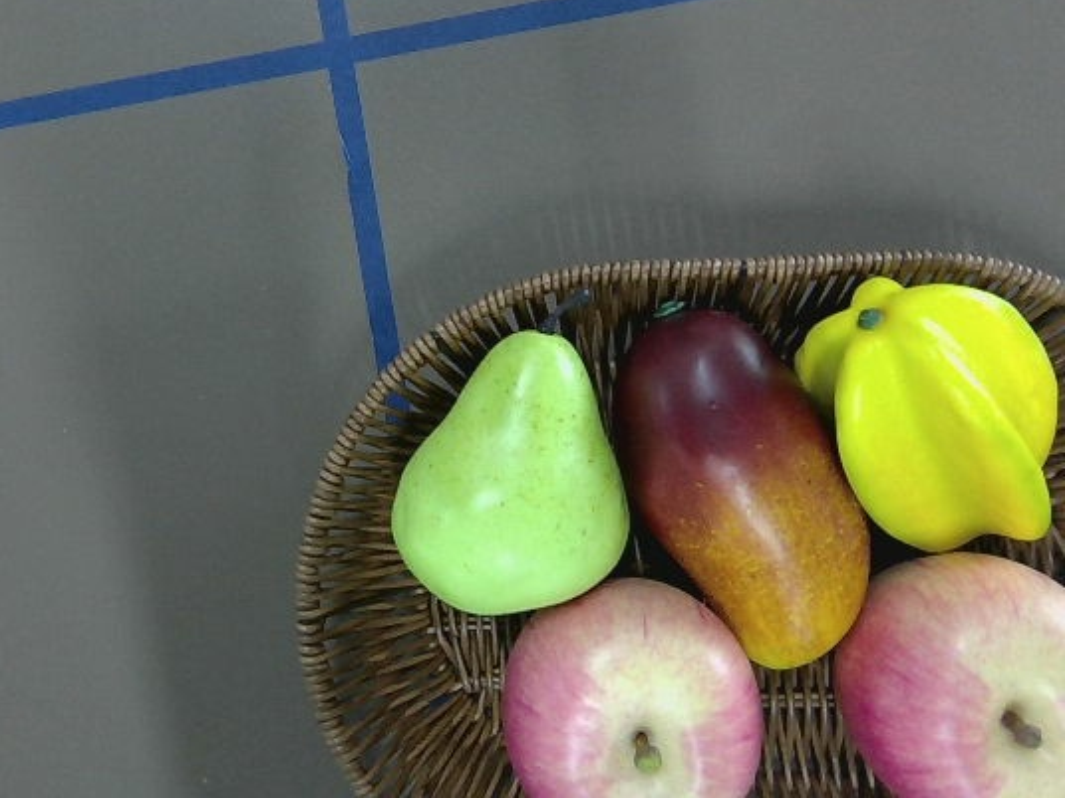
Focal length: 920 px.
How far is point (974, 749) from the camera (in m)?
0.265
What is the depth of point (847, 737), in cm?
31.8
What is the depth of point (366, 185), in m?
0.349
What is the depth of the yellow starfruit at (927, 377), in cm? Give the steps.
True size ≈ 8.1 cm
Opposite edges: (916, 546), (934, 284)
Size in pixels = √((934 - 916)² + (546 - 284)²) = 263 px
Distance from the camera = focal length × true size / size in pixels = 920 × 8.1 / 263 = 28.3 cm
